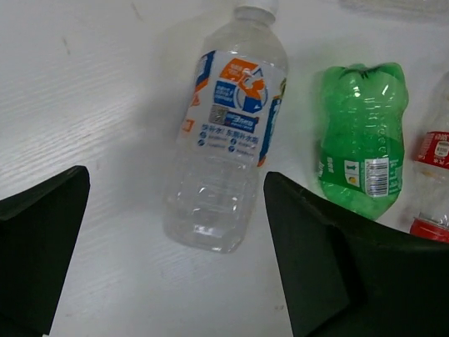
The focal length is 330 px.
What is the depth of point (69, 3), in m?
0.26
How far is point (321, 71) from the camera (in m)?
0.29
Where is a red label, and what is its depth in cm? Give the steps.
Pixel: (436, 149)
Edges: (435, 132), (435, 165)
Size in pixels = 165 - 132 = 33 px
True size ~ 3.0 cm
Depth = focal length * true size / size in pixels = 330 * 3.0 / 33 = 30.0 cm
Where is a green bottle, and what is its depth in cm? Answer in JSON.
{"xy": [365, 99], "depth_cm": 24.1}
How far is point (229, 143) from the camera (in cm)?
22.2
